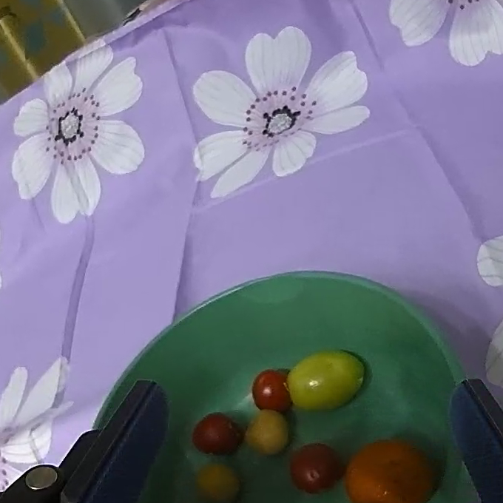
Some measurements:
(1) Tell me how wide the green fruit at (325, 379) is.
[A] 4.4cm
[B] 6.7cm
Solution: A
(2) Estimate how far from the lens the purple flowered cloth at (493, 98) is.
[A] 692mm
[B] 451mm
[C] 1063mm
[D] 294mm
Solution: B
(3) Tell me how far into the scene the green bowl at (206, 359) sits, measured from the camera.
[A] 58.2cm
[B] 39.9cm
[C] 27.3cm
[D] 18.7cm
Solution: C
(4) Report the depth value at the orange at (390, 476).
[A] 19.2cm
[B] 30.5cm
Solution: A
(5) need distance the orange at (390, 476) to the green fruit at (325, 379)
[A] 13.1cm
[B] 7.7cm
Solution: B
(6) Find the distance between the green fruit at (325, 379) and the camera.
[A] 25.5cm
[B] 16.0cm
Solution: A
